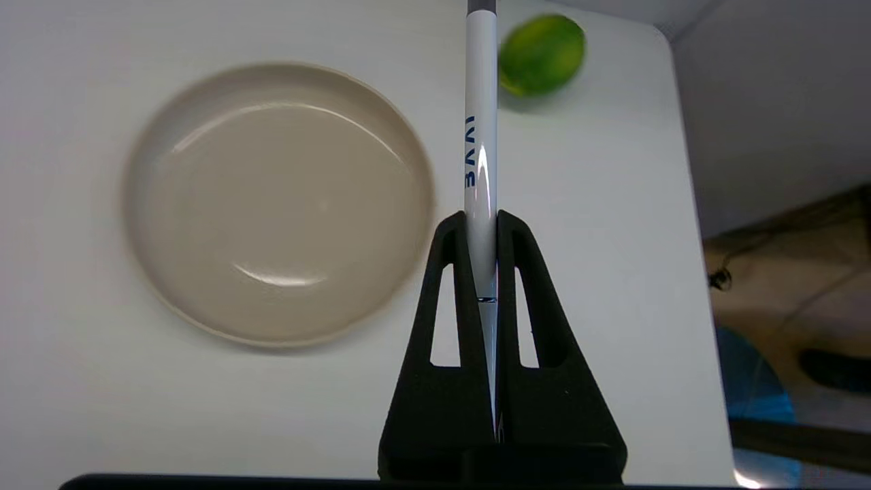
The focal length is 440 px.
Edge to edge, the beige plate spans 23.2 cm.
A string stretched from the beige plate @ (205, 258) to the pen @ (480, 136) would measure 26.9 cm.
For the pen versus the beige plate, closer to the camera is the pen.
